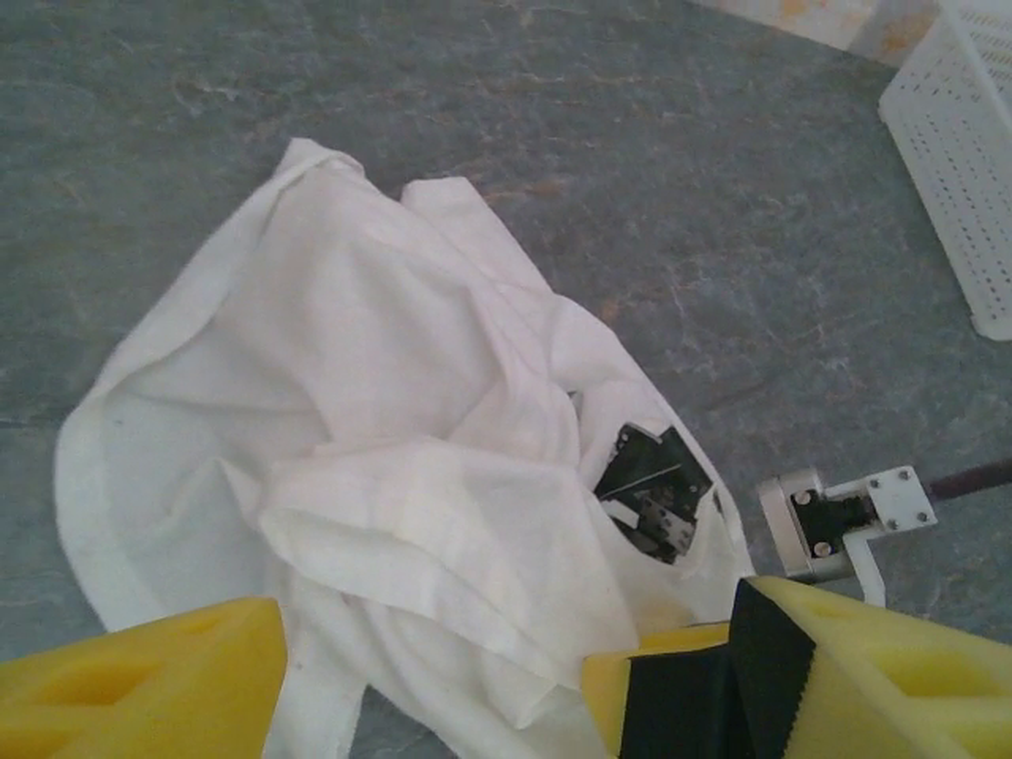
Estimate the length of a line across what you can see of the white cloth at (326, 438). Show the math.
Real span ≈ 25.9 cm
Opposite edges: (164, 298), (581, 659)
Span in pixels = sqrt((581 - 164)^2 + (659 - 298)^2) = 552 px
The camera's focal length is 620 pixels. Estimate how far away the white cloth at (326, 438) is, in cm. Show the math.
Depth = focal length * real span / span in pixels = 620 * 25.9 / 552 = 29.1 cm
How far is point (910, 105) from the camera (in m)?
0.599
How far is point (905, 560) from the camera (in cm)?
44.3
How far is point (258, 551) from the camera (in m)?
0.295
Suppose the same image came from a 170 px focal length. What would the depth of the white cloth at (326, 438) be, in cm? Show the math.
Depth = focal length * real span / span in pixels = 170 * 25.9 / 552 = 8.0 cm
